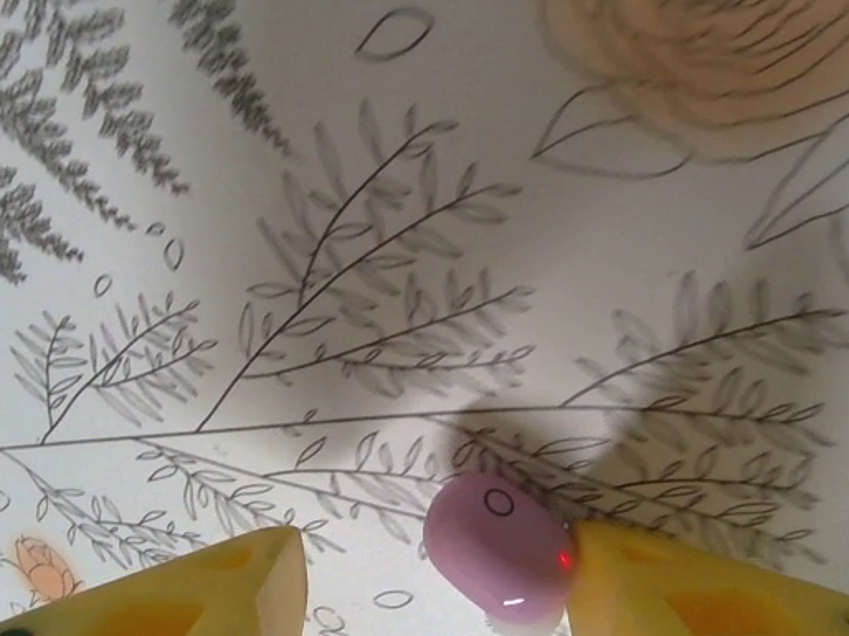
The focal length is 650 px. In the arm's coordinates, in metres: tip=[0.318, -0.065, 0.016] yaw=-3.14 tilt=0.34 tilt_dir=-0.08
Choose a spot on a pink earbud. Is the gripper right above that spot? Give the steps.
Pink earbud: at (499, 550)
Where the gripper would land: (435, 554)
Gap right in the picture: about 0.010 m
Gap up in the picture: about 0.006 m
Picture right, in the arm's axes = (cos(yaw), sin(yaw)) = (cos(-3.14), sin(-3.14)) = (-1.000, -0.002)
Picture up, in the arm's axes = (-sin(yaw), cos(yaw)) = (0.002, -1.000)
Move = gap right * picture right + gap up * picture up = 0.010 * (-1.000, -0.002) + 0.006 * (0.002, -1.000) = (-0.010, -0.006) m
New position = tip + move = (0.318, -0.065) + (-0.010, -0.006) = (0.308, -0.071) m
Distance to move = sqrt((-0.010)^2 + (-0.006)^2) = 0.012 m
Lined up (within 0.02 m)? 0.012 < 0.02, so yes
